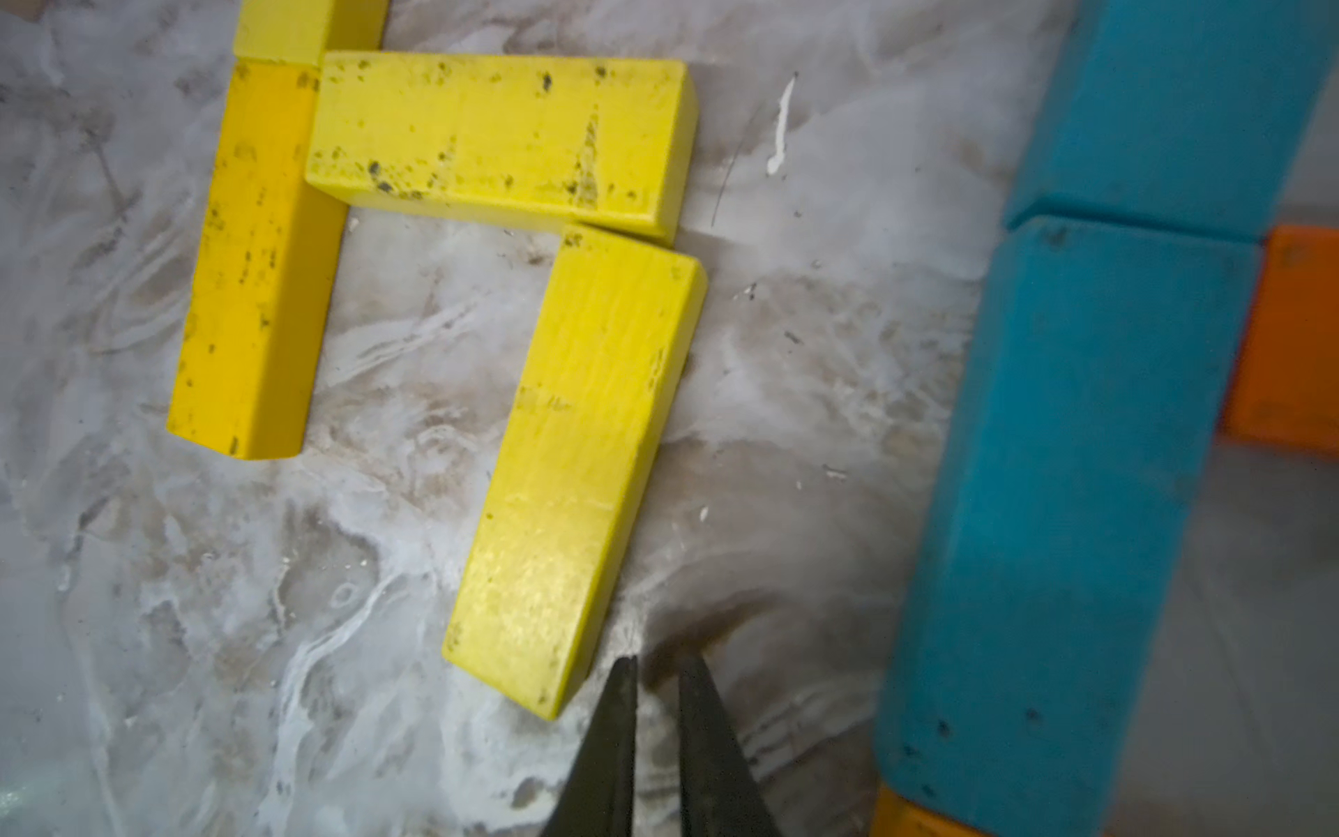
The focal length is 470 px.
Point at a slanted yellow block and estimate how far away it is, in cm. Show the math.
Position in the image: (580, 463)
Opposite edges: (506, 694), (641, 242)
Apparent size = sqrt((641 - 506)^2 + (694 - 242)^2) = 472 px
Physical size: about 8.8 cm
Distance = focal length * physical size / apparent size = 470 * 8.8 / 472 = 8.8 cm
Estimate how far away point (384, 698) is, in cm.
12.0
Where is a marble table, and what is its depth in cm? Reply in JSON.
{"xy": [146, 579], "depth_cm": 14.3}
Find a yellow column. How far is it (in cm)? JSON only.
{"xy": [254, 275], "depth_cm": 11.4}
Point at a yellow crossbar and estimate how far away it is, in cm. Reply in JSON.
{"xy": [500, 138], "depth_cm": 9.8}
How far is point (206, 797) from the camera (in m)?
0.135
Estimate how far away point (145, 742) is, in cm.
14.2
